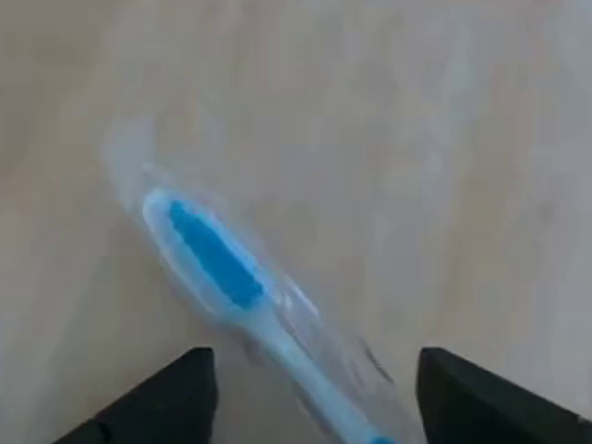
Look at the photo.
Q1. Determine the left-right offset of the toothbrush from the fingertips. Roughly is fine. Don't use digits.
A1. left by seventeen millimetres

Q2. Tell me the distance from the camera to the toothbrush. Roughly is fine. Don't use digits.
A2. one hundred nine millimetres

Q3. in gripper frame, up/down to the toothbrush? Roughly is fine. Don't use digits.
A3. up by seventeen millimetres

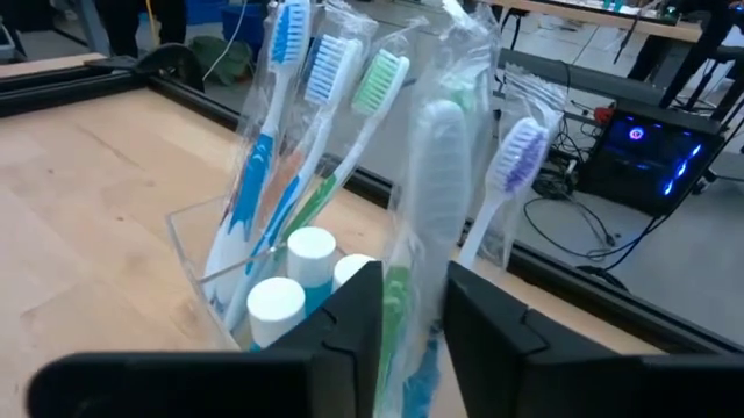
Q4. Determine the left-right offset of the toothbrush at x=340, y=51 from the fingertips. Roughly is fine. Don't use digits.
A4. left by twenty-five millimetres

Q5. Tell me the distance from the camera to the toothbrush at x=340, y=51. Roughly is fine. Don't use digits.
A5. one hundred fifty-nine millimetres

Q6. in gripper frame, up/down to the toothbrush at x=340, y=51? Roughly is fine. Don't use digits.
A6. up by sixty-three millimetres

